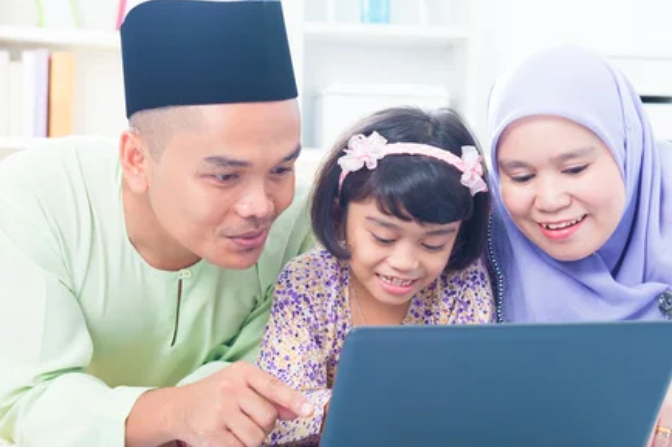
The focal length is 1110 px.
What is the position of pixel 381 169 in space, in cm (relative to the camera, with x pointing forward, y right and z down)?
(173, 7, -8)

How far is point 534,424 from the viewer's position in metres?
1.37

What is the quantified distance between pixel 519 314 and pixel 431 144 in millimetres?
331

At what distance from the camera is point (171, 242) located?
70.0 inches

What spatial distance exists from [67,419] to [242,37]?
2.01 feet

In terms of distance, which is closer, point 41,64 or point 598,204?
point 598,204

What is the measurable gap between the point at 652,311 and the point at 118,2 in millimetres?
3465

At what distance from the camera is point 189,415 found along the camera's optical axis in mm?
1517

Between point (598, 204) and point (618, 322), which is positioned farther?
point (598, 204)

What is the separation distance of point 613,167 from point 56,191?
889mm

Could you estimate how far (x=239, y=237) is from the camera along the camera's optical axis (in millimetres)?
1600

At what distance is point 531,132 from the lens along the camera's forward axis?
1.76 meters

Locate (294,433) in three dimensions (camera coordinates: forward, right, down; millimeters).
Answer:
(1638, -60, 310)

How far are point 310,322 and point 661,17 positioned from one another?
10.4ft

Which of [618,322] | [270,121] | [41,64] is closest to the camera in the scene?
[618,322]

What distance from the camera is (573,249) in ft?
5.79

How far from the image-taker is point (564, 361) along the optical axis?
1.31m

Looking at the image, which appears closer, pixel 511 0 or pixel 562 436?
pixel 562 436

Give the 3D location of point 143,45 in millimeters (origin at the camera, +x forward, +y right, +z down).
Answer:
(1638, -282, -261)

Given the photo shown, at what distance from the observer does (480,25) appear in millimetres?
4878

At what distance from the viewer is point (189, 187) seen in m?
1.57

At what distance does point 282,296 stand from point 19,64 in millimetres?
3109

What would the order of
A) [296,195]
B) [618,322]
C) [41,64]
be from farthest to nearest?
[41,64], [296,195], [618,322]
